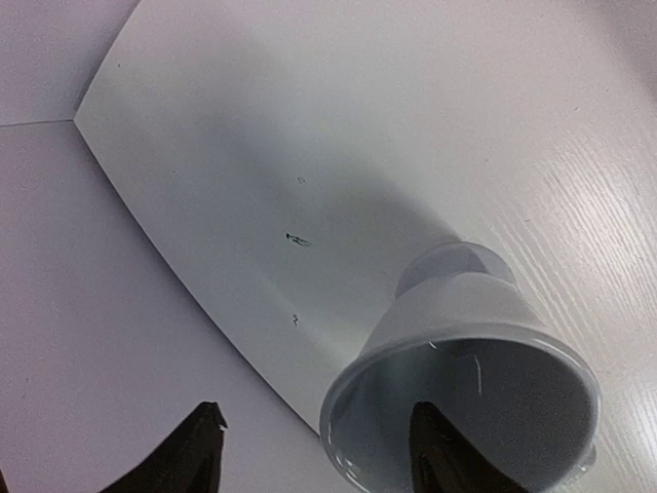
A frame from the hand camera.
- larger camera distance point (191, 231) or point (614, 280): point (191, 231)
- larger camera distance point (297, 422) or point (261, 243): point (297, 422)
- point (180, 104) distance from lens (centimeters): 19.1
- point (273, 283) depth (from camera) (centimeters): 20.4
